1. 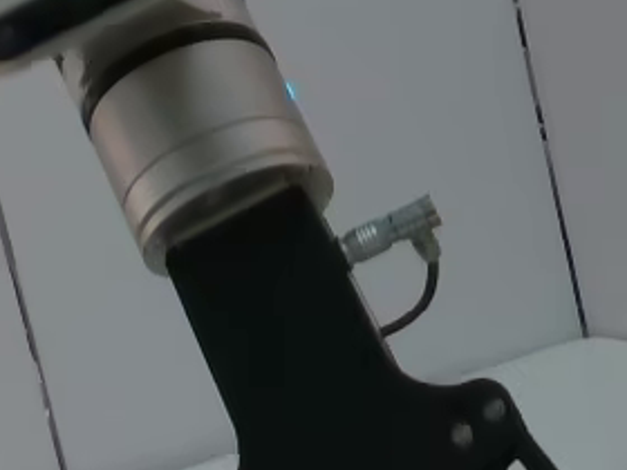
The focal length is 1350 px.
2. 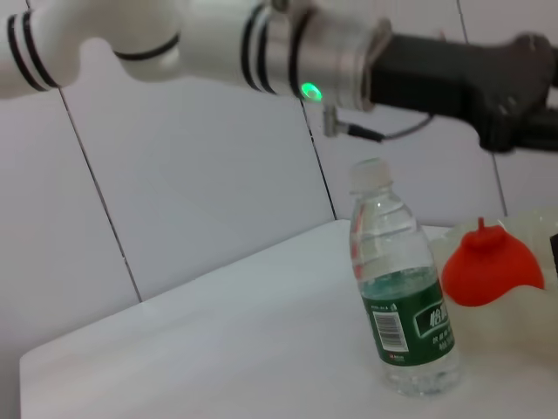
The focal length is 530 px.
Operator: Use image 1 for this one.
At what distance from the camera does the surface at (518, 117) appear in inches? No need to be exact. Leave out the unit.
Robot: 39
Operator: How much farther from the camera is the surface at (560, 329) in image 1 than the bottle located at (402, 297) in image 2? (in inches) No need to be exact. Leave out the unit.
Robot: 25
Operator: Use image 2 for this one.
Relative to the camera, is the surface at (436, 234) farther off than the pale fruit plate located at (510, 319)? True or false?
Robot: true
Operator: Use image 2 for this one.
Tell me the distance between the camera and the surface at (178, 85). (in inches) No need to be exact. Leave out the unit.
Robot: 35
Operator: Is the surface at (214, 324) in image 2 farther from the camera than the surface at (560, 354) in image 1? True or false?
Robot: false
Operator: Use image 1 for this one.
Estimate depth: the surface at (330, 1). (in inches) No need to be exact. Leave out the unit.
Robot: 37
